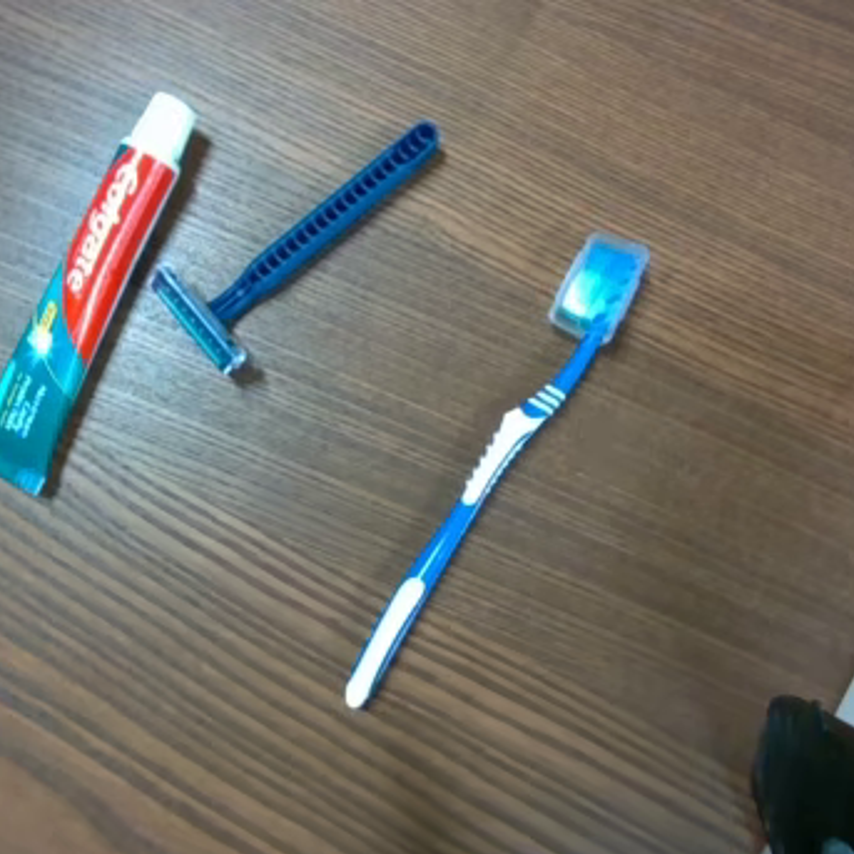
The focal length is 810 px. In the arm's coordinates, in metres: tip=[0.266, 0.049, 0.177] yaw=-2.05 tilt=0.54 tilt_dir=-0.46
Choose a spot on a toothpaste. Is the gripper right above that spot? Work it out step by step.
Toothpaste: pixel (13, 436)
Where the gripper would land: (373, 594)
Error right in the picture ≈ -0.125 m
Error up in the picture ≈ 0.054 m
Picture right, in the arm's axes = (cos(yaw), sin(yaw)) = (cos(-2.05), sin(-2.05)) = (-0.461, -0.887)
Picture up, in the arm's axes = (-sin(yaw), cos(yaw)) = (0.887, -0.461)
Move = error right × picture right + error up × picture up = -0.125 × (-0.461, -0.887) + 0.054 × (0.887, -0.461) = (0.106, 0.086) m
Target = tip + move = (0.266, 0.049) + (0.106, 0.086) = (0.372, 0.135) m
Distance to move = √(0.106² + 0.086²) = 0.136 m
Lined up (within 0.02 m)? 0.136 ≥ 0.02, so no
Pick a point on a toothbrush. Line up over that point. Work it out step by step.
Toothbrush: pixel (606, 272)
Where the gripper would land: (373, 594)
Error right in the picture ≈ 0.080 m
Error up in the picture ≈ 0.111 m
Picture right, in the arm's axes = (cos(yaw), sin(yaw)) = (cos(-2.05), sin(-2.05)) = (-0.461, -0.887)
Picture up, in the arm's axes = (-sin(yaw), cos(yaw)) = (0.887, -0.461)
Move = error right × picture right + error up × picture up = 0.080 × (-0.461, -0.887) + 0.111 × (0.887, -0.461) = (0.062, -0.122) m
Target = tip + move = (0.266, 0.049) + (0.062, -0.122) = (0.328, -0.073) m
Distance to move = √(0.062² + (-0.122)²) = 0.137 m
Lined up before the move (within 0.02 m)? 0.137 ≥ 0.02, so no
